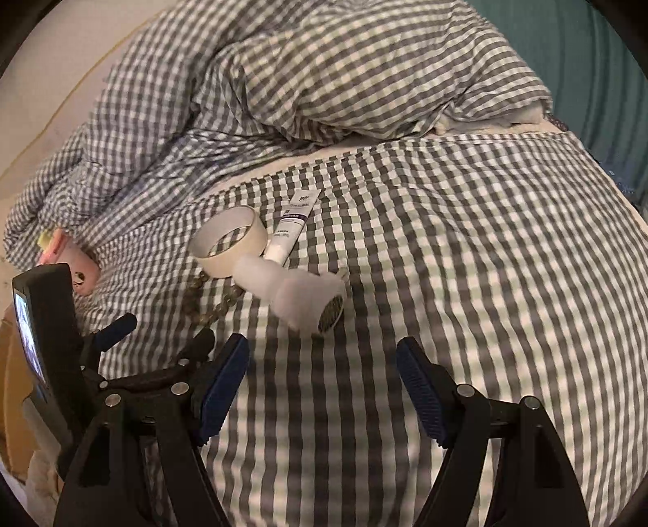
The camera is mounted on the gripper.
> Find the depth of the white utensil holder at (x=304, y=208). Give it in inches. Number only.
white utensil holder not visible
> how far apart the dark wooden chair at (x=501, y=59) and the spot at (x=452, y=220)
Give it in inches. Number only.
no dark wooden chair visible
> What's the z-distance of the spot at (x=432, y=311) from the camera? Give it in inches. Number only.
6.7
